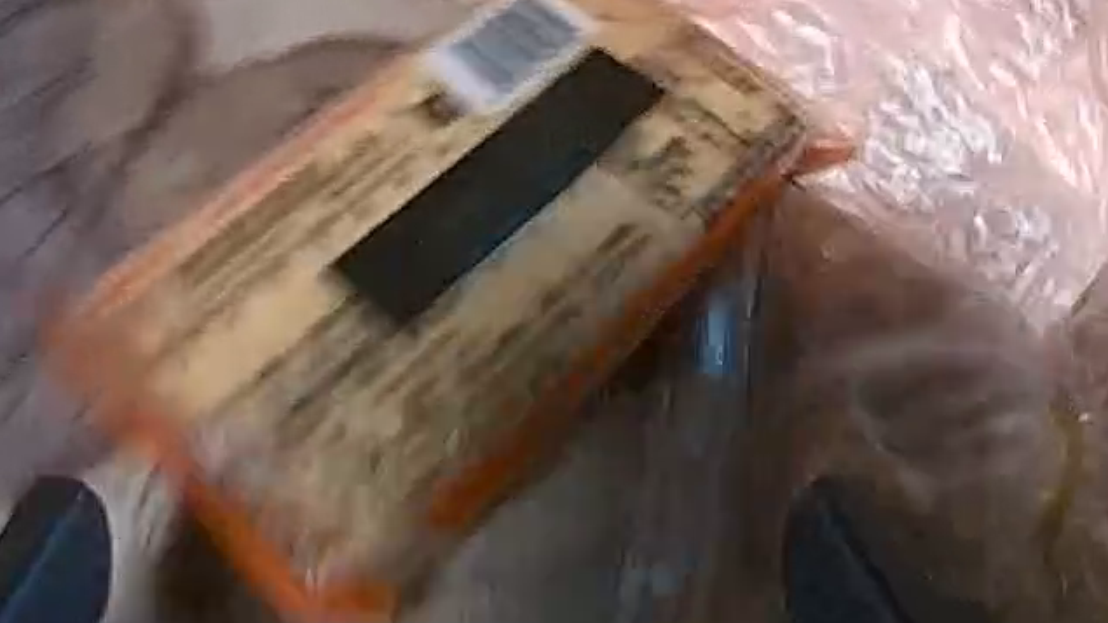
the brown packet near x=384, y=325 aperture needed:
5.6 centimeters
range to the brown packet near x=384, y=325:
13.9 centimeters
